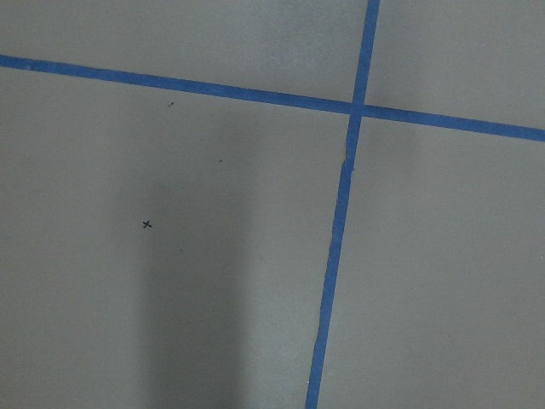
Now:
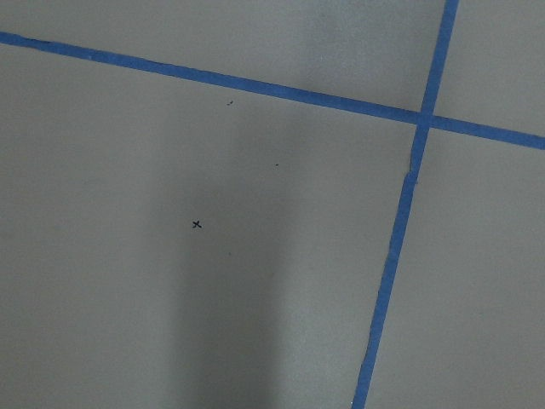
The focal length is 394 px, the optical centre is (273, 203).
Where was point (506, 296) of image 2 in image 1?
[442, 269]
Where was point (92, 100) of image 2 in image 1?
[33, 109]
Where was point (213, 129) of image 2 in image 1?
[156, 130]
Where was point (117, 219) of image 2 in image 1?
[67, 225]
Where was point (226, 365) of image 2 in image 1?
[186, 357]
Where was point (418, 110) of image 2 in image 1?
[350, 100]
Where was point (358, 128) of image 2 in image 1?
[295, 121]
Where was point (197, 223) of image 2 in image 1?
[147, 223]
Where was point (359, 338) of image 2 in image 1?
[311, 320]
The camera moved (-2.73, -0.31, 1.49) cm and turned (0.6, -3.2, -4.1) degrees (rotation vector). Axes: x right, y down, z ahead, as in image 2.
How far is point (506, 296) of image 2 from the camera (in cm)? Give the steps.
Match in image 1: (442, 269)
Lens distortion: small
Without the rotation = (442, 269) rotated by (-0.6, 3.2, 4.1) degrees = (464, 288)
Disparity in x = 464 - 506 = -42 px
Pixels from centre = 464 - 273 = 191 px
Depth = (focal length × move right - pixels from centre × move ahead) / disparity = (394 × (-2.73) - 191 × 1.49) / (-42) = (-1075.62 - 284.59) / (-42) = -1360.21 / (-42) = 32.4 cm
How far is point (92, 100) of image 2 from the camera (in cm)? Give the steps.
Match in image 1: (33, 109)
Lens distortion: small
Without the rotation = (33, 109) rotated by (-0.6, 3.2, 4.1) degrees = (70, 101)
Disparity in x = 70 - 92 = -22 px
Pixels from centre = 70 - 273 = -203 px
Depth = (focal length × move right - pixels from centre × move ahead) / disparity = (394 × (-2.73) - (-203) × 1.49) / (-22) = (-1075.62 - (-302.47)) / (-22) = -773.15 / (-22) = 35.1 cm
